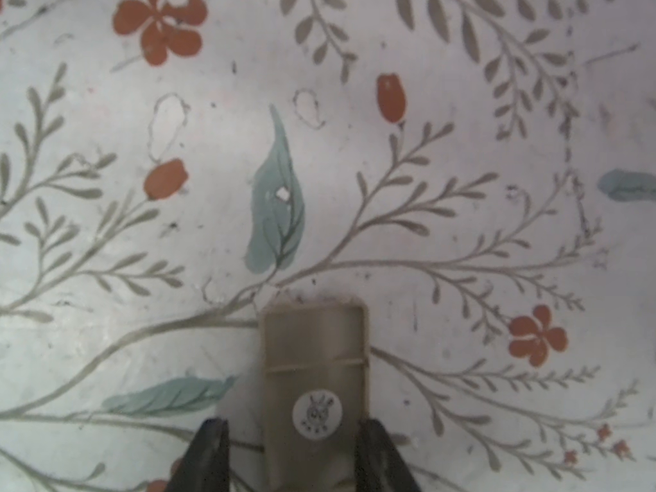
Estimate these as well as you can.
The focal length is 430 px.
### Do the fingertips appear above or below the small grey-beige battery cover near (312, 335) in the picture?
Below

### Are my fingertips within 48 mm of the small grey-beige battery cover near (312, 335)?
Yes

